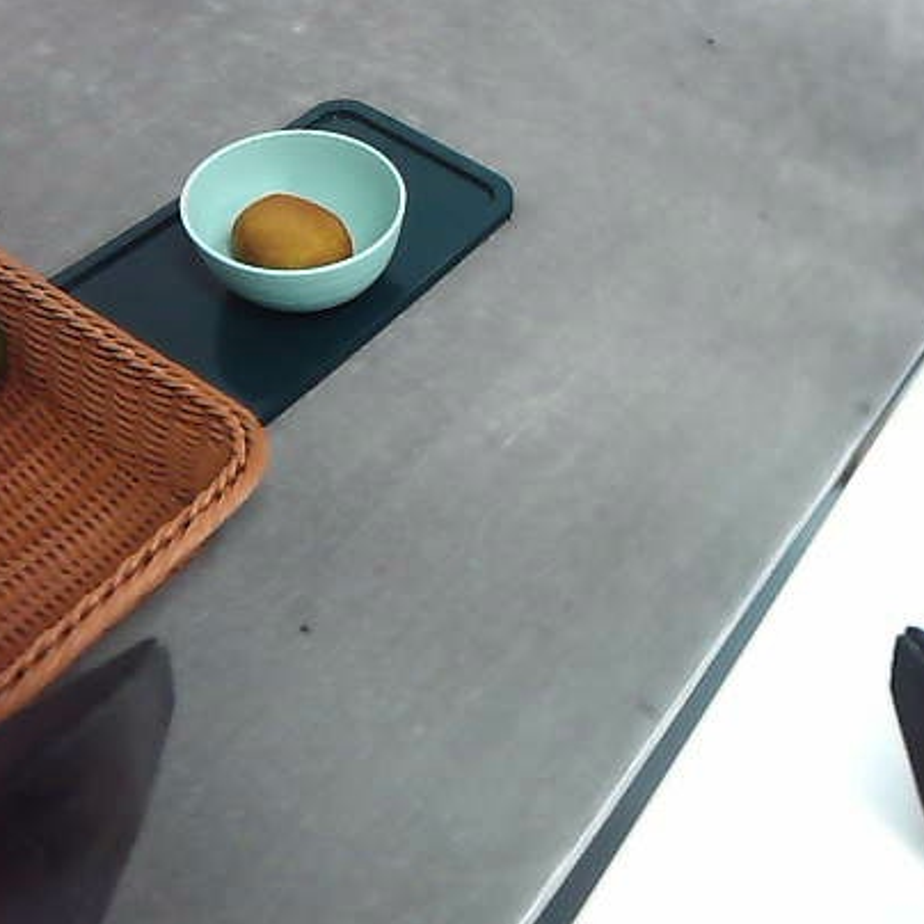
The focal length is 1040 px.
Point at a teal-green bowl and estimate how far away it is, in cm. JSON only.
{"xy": [332, 170], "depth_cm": 60.9}
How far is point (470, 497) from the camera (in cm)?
52.2
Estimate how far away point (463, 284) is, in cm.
61.8
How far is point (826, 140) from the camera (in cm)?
72.5
